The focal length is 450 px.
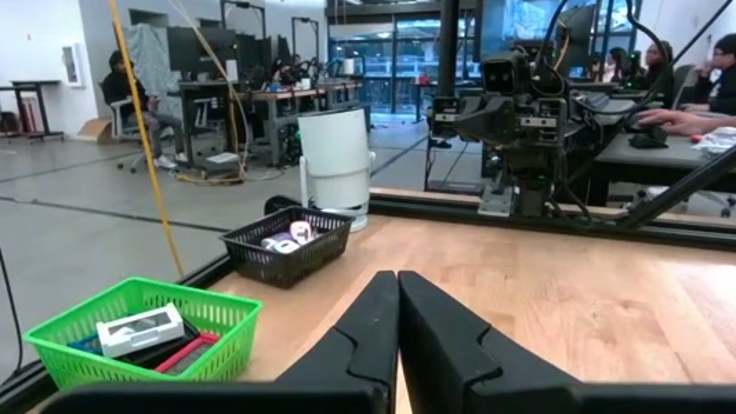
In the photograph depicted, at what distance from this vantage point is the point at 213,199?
360.5cm

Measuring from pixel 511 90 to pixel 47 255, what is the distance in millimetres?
2886

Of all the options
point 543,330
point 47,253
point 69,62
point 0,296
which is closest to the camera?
point 543,330

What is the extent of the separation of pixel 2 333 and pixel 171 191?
216.3 centimetres

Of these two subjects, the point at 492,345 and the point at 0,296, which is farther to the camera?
the point at 0,296

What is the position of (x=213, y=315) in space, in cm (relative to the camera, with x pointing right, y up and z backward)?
(-13.9, -9.7, -39.6)

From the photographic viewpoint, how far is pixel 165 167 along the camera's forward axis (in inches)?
180.33

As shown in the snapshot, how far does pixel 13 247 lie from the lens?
264.8cm

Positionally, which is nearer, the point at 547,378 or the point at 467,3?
the point at 547,378

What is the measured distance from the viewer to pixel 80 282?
225.2cm

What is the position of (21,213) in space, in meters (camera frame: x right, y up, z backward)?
(-2.634, -0.047, -3.270)

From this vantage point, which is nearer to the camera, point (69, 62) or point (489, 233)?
point (489, 233)

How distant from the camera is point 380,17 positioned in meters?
4.79

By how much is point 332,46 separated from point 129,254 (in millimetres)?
3324

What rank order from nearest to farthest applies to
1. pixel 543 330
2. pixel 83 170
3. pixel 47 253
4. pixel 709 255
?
1. pixel 543 330
2. pixel 709 255
3. pixel 47 253
4. pixel 83 170

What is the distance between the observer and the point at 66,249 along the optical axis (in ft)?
8.65

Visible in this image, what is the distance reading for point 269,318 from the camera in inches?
18.44

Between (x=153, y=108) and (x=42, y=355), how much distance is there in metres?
4.85

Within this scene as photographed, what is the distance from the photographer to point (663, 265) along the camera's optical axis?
1.965 feet

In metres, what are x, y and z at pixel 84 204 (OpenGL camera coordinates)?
(-2.246, 0.017, -3.445)

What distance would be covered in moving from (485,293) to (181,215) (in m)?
3.09

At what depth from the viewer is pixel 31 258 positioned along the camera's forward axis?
2.50 metres

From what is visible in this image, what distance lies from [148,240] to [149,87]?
96.97 inches
